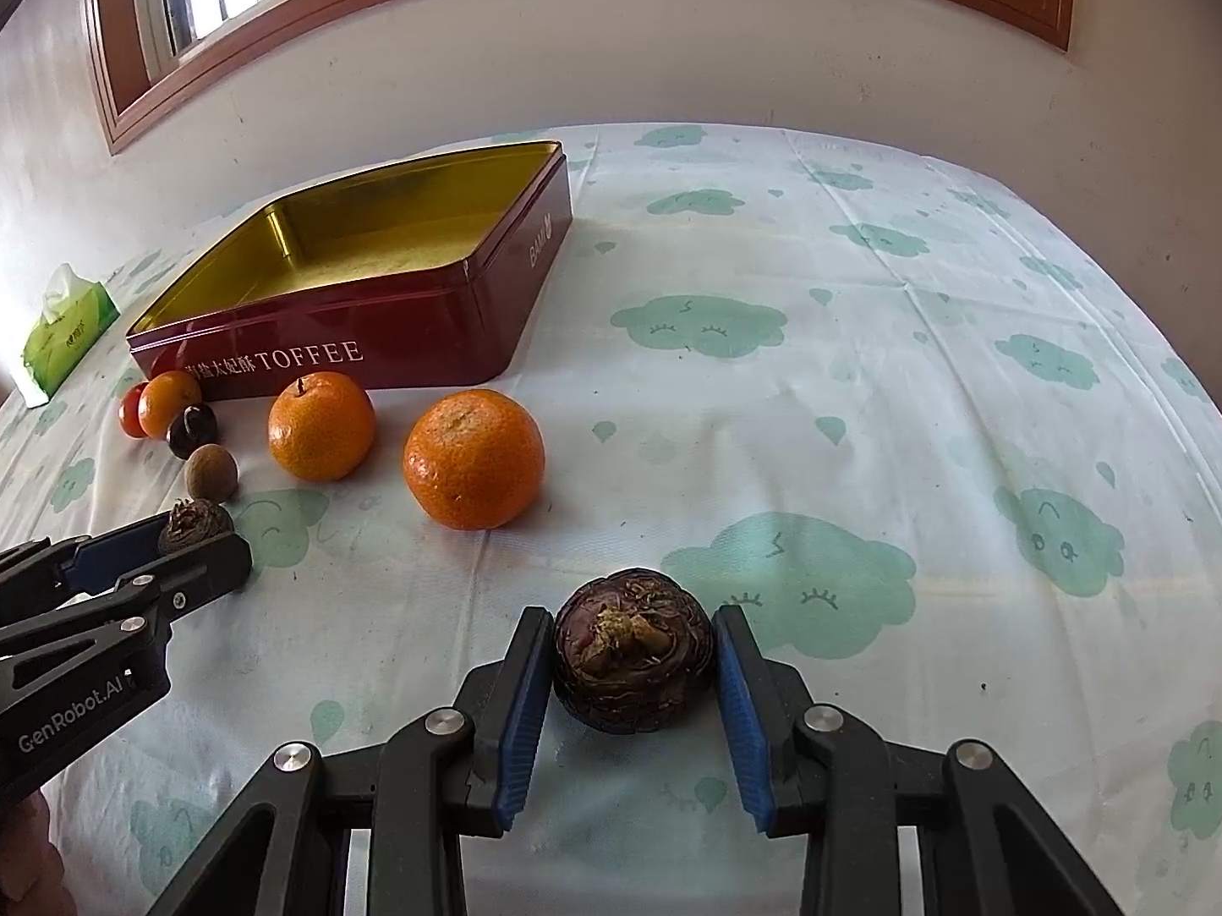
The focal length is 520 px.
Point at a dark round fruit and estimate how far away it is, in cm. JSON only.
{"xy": [635, 639], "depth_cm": 10.3}
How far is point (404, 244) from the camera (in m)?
0.286
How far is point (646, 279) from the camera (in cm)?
23.6
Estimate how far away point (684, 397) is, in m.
0.182
